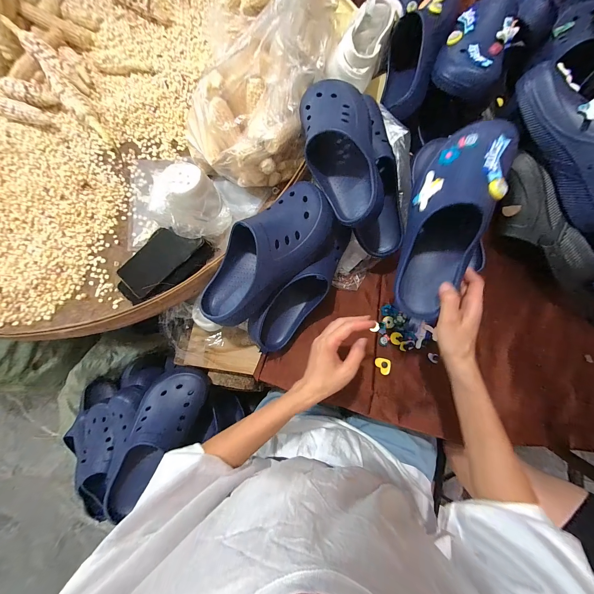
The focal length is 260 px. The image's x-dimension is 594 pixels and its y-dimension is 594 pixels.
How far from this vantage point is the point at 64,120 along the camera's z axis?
2.114 ft

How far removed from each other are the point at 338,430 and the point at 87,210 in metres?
0.730

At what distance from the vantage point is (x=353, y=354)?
37.5 cm

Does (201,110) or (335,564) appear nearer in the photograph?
(335,564)

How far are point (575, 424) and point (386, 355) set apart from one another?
13.86 inches

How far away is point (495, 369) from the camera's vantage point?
494mm

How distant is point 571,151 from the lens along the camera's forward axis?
0.424 meters

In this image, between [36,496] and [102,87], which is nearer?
[102,87]

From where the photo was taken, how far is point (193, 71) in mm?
639

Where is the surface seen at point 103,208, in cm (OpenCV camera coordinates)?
(-44.0, -20.0, 58.4)

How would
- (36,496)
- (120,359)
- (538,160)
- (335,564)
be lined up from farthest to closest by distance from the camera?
(36,496), (120,359), (538,160), (335,564)

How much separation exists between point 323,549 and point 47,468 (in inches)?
65.66

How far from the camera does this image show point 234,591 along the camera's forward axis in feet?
0.565

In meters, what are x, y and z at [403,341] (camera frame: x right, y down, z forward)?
(0.209, 0.088, 0.507)

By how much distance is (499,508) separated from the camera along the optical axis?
1.044 feet

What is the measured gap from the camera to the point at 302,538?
0.688ft

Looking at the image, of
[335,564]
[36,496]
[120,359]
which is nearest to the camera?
[335,564]

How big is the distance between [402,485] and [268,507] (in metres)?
0.351

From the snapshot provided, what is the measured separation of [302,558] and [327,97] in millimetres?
578

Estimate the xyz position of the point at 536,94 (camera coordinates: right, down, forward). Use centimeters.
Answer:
(40.6, -34.3, 43.6)

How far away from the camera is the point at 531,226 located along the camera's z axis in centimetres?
48.3

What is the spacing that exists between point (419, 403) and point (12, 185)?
102.7 cm

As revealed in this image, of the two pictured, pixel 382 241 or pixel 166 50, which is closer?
pixel 382 241
